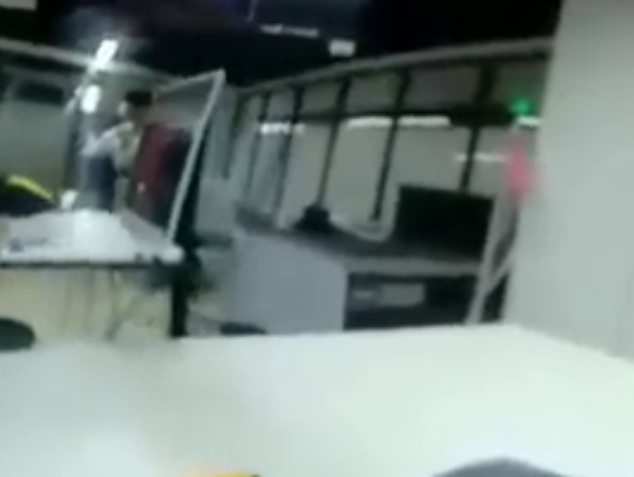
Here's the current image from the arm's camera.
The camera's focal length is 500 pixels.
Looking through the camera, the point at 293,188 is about 19.2 feet away.
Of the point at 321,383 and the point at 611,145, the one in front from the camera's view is the point at 321,383.
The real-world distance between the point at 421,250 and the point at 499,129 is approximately 4.5 feet.
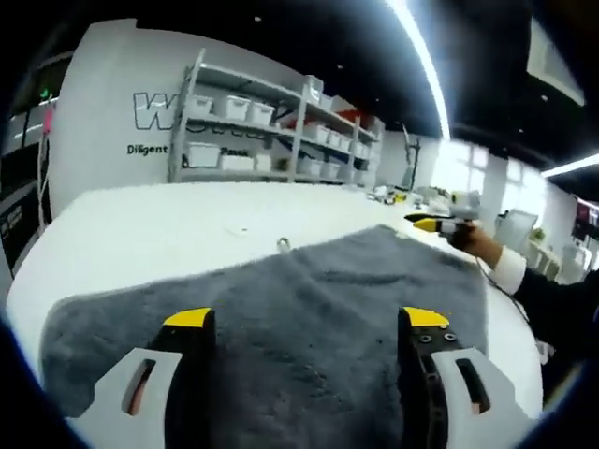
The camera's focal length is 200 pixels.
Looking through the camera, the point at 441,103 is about 8.0 feet away.
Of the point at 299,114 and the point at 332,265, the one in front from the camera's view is the point at 332,265.
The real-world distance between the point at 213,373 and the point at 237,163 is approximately 8.0 feet.
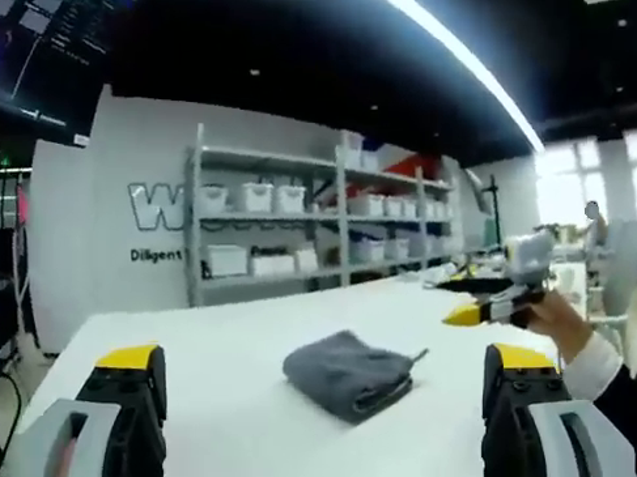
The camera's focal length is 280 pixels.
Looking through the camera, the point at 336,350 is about 1.5 feet away.
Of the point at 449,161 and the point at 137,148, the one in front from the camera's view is the point at 137,148.
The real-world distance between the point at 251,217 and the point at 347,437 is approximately 7.0 feet.
